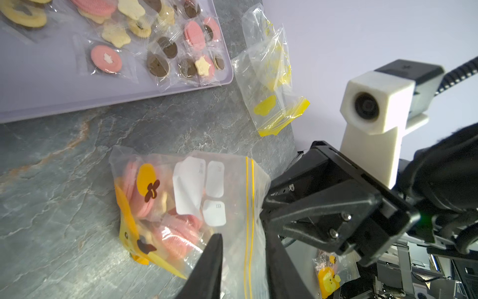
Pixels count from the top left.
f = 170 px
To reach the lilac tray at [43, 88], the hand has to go left.
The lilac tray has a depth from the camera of 17 cm.
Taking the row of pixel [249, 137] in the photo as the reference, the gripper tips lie below it.
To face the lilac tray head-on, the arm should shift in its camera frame up.
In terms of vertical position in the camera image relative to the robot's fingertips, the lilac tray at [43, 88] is further up.
